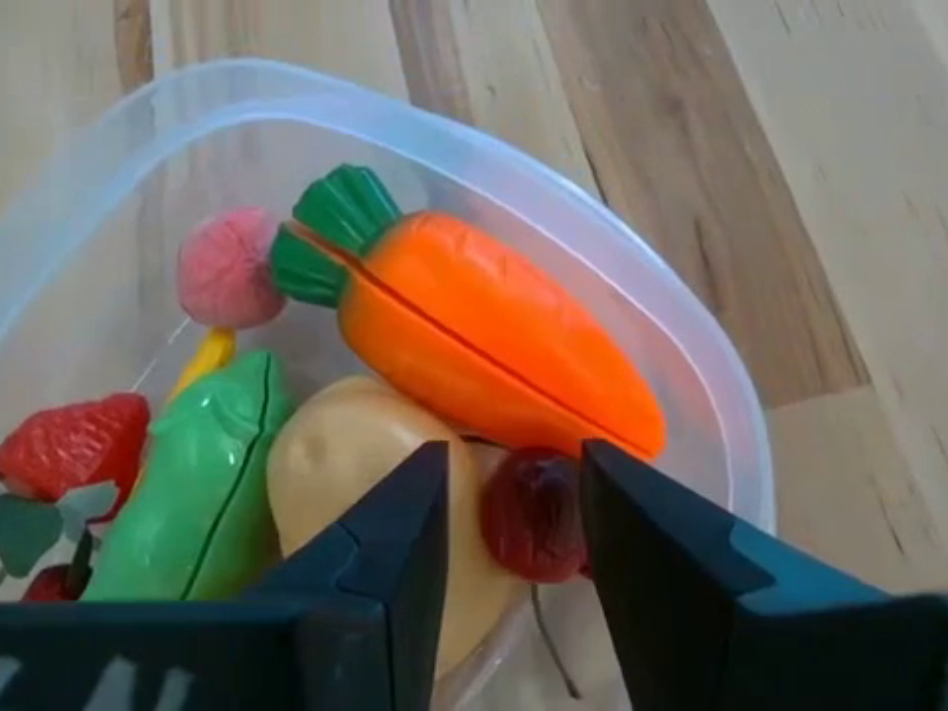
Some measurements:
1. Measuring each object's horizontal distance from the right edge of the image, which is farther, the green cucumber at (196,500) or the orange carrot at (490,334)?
The green cucumber.
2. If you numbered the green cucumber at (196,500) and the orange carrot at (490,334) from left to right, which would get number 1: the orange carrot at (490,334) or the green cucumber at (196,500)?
The green cucumber.
